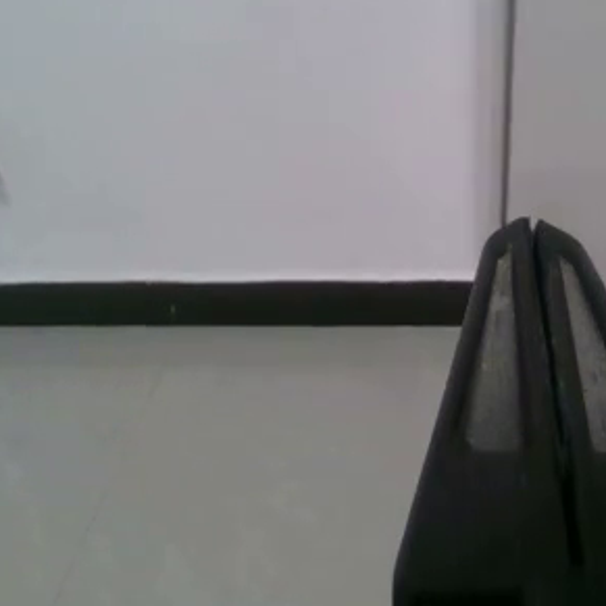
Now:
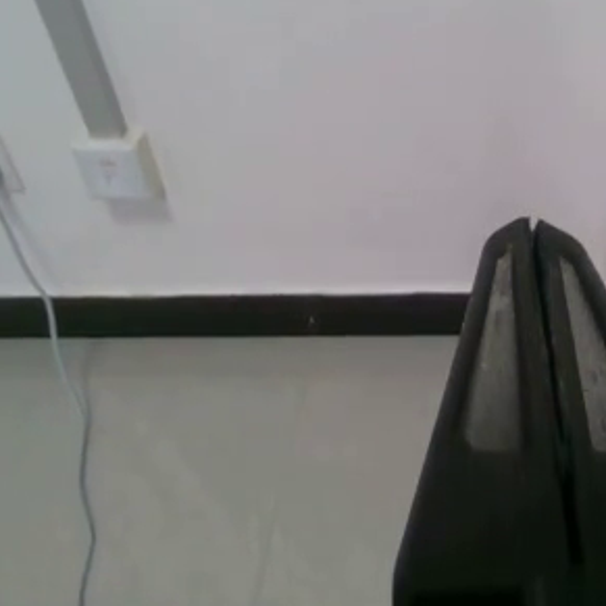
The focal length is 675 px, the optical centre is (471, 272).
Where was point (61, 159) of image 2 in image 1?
out of view
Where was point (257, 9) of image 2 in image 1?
out of view
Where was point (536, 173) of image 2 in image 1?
[381, 155]
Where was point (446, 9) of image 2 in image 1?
out of view
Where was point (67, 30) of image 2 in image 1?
out of view
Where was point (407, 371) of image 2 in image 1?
[261, 362]
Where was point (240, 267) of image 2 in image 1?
[83, 252]
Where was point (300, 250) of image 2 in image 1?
[144, 235]
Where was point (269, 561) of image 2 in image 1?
[81, 557]
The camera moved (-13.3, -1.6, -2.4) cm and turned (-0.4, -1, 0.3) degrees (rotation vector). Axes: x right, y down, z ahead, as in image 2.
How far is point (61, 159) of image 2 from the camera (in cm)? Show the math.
Same point in image 1: out of view, so can't triangulate
Depth by eye ≈ 60.5 cm
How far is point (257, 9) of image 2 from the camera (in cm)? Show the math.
Same point in image 1: out of view, so can't triangulate
Depth by eye ≈ 53.7 cm
